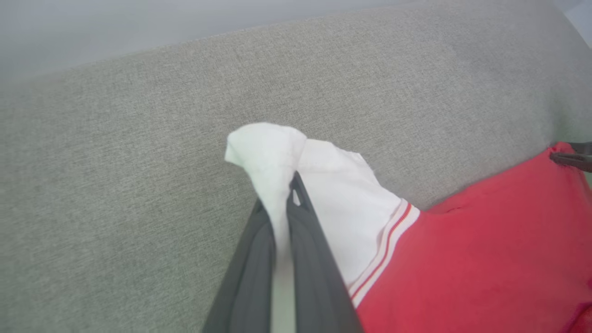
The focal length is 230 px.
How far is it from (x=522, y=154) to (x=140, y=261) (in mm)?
372

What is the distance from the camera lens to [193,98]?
0.19 meters

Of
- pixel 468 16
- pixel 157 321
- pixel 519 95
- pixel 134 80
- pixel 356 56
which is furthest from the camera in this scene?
pixel 468 16

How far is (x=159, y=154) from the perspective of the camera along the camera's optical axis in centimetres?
16.5

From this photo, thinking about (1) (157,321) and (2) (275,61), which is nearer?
(1) (157,321)

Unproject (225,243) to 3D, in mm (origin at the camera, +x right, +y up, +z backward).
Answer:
(-48, -58, -155)

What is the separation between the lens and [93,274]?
0.14 m

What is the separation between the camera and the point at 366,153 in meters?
0.20

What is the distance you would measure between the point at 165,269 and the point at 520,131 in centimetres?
37.6

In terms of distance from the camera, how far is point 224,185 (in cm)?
16.6

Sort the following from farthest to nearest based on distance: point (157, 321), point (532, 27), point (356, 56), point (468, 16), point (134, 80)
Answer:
point (532, 27)
point (468, 16)
point (356, 56)
point (134, 80)
point (157, 321)

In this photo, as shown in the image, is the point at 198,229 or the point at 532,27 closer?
the point at 198,229

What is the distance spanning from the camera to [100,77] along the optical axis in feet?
0.59

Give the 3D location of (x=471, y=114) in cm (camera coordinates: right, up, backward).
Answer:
(19.2, 4.8, -23.9)

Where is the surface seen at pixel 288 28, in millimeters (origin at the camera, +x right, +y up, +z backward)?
(-7, 135, -233)

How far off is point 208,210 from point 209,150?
0.148 feet

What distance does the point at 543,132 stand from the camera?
0.853ft

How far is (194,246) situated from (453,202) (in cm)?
21.5

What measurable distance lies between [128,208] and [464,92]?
336mm

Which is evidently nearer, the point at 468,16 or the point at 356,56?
the point at 356,56

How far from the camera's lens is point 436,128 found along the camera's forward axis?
222 mm

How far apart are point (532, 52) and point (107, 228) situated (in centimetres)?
54.8

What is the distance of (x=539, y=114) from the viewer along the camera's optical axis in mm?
268
